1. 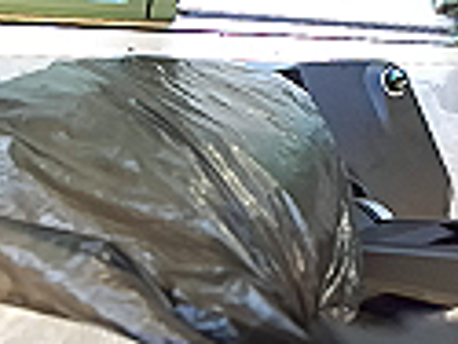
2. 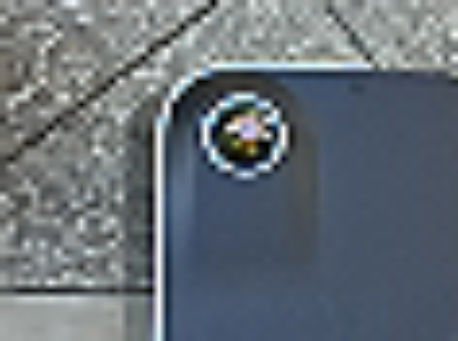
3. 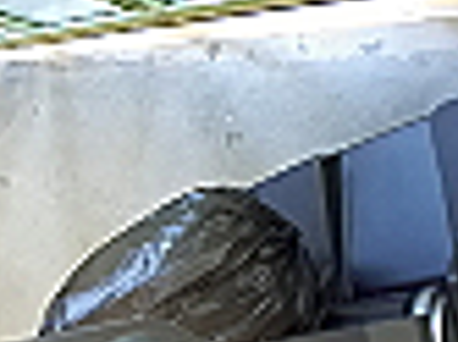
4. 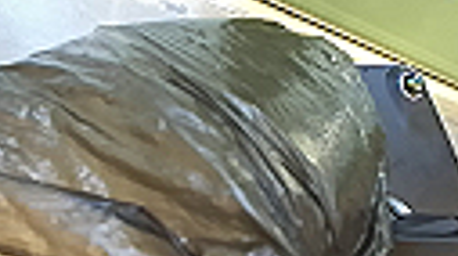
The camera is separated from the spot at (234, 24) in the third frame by 138.4cm.
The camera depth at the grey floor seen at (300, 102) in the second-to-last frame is 116.9cm.
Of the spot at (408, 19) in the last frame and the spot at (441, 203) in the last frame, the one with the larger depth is the spot at (408, 19) in the last frame.
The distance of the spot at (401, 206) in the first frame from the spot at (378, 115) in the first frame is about 16.1cm.
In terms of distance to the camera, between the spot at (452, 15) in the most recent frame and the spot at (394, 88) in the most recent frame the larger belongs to the spot at (452, 15) in the most recent frame.
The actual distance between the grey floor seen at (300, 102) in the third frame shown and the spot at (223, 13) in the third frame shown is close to 41.3cm.
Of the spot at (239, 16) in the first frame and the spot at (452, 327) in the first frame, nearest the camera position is the spot at (452, 327) in the first frame.
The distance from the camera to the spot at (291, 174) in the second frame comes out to 47.5cm.
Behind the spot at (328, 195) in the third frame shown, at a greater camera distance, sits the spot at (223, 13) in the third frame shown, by 63.7cm.
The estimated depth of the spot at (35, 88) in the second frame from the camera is 73.8cm.
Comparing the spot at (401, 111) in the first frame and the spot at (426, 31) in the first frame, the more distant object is the spot at (426, 31) in the first frame.
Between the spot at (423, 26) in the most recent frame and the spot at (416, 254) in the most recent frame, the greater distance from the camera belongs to the spot at (423, 26) in the most recent frame.
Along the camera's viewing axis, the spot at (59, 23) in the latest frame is 77.6cm out.
